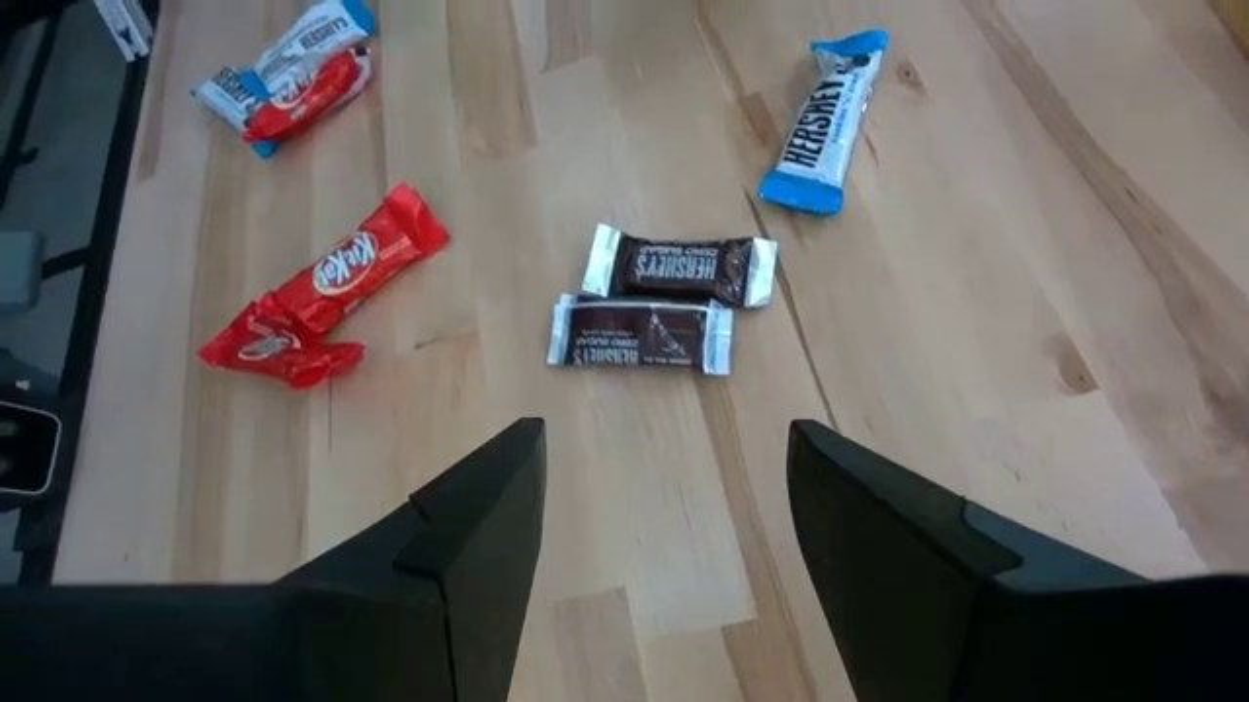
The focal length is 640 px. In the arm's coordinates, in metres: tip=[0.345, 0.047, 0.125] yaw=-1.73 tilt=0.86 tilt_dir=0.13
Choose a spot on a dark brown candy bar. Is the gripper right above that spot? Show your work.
Dark brown candy bar: at (609, 332)
Where the gripper would land: (768, 556)
Gap right in the image ≈ -0.054 m
Gap up in the image ≈ 0.088 m
Image right, in the arm's axes = (cos(yaw), sin(yaw)) = (cos(-1.73), sin(-1.73)) = (-0.159, -0.987)
Image up, in the arm's axes = (-sin(yaw), cos(yaw)) = (0.987, -0.159)
Move = gap right · image right + gap up · image up = -0.054 · (-0.159, -0.987) + 0.088 · (0.987, -0.159) = (0.095, 0.039) m
Goal = tip + move = (0.345, 0.047) + (0.095, 0.039) = (0.440, 0.086) m
Distance to move = √(0.095² + 0.039²) = 0.103 m
Lined up (within 0.02 m)? 0.103 ≥ 0.02, so no
